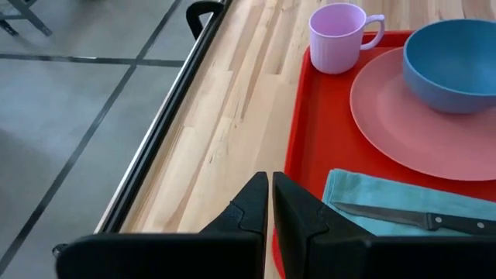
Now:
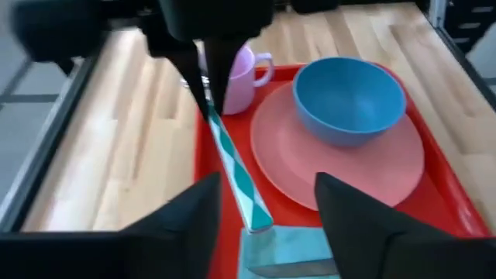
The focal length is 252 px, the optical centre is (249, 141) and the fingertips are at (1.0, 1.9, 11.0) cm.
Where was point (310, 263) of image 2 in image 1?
[390, 210]
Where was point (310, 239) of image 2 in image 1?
[395, 191]
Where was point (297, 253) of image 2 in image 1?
[380, 200]
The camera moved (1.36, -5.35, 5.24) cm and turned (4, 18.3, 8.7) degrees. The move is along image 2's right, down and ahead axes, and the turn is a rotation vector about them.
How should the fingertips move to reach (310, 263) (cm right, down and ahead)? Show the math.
In image 1: (390, 210)
Lens distortion: small
Without the rotation = (390, 210) rotated by (-4, -18.3, -8.7) degrees = (308, 206)
Disparity in y = 206 − 263 = -57 px
Pixels from centre = 206 − 141 = 65 px
Depth = (focal length × move down − pixels from centre × move ahead) / disparity = (252 × (-5.35) − 65 × 5.24) / (-57) = (-1348.2 − 340.6) / (-57) = -1688.8 / (-57) = 29.6 cm
Right of the camera = (x − centre x) × depth / focal length = (310 − 249) × 29.6 / 252 = 7.2 cm
Down from the camera = (y − centre y) × depth / focal length = (263 − 141) × 29.6 / 252 = 14.3 cm
Offset = (right, down, depth) − fingertips = (7.2, 14.3, 29.6) − (1.0, 1.9, 11.0) = (6.2, 12.4, 18.6) cm
Between the fingers? no
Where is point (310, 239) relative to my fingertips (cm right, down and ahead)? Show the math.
In image 1: (395, 191)
Lens distortion: small
Without the rotation = (395, 191) rotated by (-4, -18.3, -8.7) degrees = (309, 188)
Disparity in y = 188 − 239 = -51 px
Pixels from centre = 188 − 141 = 47 px
Depth = (focal length × move down − pixels from centre × move ahead) / disparity = (252 × (-5.35) − 47 × 5.24) / (-51) = (-1348.2 − 246.28) / (-51) = -1594.48 / (-51) = 31.3 cm
Right of the camera = (x − centre x) × depth / focal length = (310 − 249) × 31.3 / 252 = 7.6 cm
Down from the camera = (y − centre y) × depth / focal length = (239 − 141) × 31.3 / 252 = 12.2 cm
Offset = (right, down, depth) − fingertips = (7.6, 12.2, 31.3) − (1.0, 1.9, 11.0) = (6.6, 10.3, 20.3) cm
Between the fingers? no
